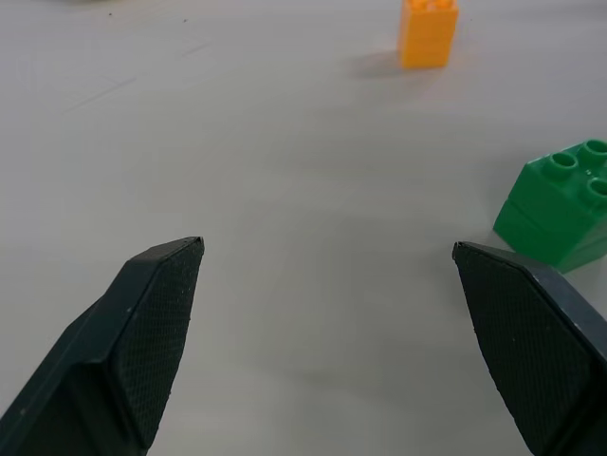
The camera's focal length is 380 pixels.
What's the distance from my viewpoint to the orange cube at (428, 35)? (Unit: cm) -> 24.3 cm.
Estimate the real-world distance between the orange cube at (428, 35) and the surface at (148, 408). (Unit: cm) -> 26.1 cm.
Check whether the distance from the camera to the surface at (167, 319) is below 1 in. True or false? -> False.
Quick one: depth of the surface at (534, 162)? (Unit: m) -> 0.145 m.
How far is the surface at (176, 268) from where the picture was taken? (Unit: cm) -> 8.2 cm.
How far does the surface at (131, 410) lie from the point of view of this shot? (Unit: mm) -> 62 mm.
